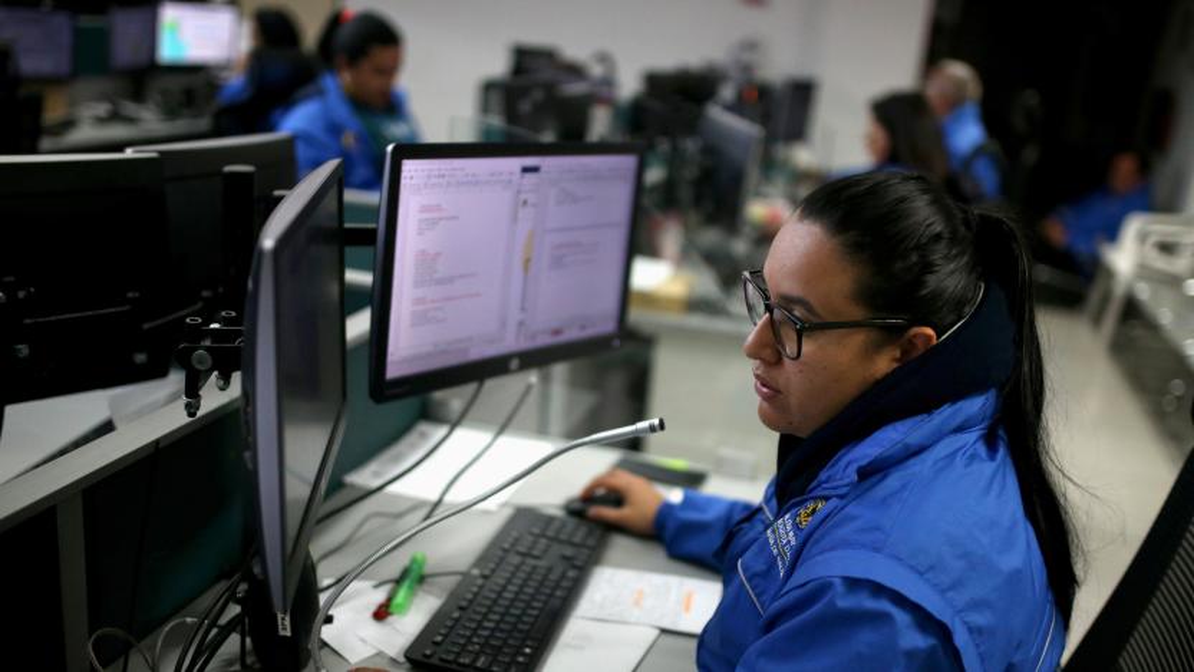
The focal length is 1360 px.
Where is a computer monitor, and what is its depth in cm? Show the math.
Location: (293, 371)
Endpoints: (297, 638), (306, 177)
Apparent size = √((306 − 297)² + (638 − 177)²) = 461 px
Physical size ≈ 35.8 cm
Distance = focal length × physical size ÷ apparent size = 1360 × 35.8 ÷ 461 = 105.6 cm
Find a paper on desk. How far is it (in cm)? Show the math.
Location: (449, 464)
Endpoints: (345, 477), (550, 451)
Apparent size = √((550 − 345)² + (477 − 451)²) = 207 px
Physical size ≈ 24.5 cm
Distance = focal length × physical size ÷ apparent size = 1360 × 24.5 ÷ 207 = 161.0 cm
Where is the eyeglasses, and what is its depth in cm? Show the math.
Location: (794, 323)
Endpoints: (746, 306), (909, 326)
Apparent size = √((909 − 746)² + (326 − 306)²) = 164 px
Physical size ≈ 14.2 cm
Distance = focal length × physical size ÷ apparent size = 1360 × 14.2 ÷ 164 = 117.8 cm
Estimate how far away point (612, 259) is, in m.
1.585
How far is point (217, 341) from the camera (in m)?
1.128
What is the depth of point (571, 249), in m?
1.530
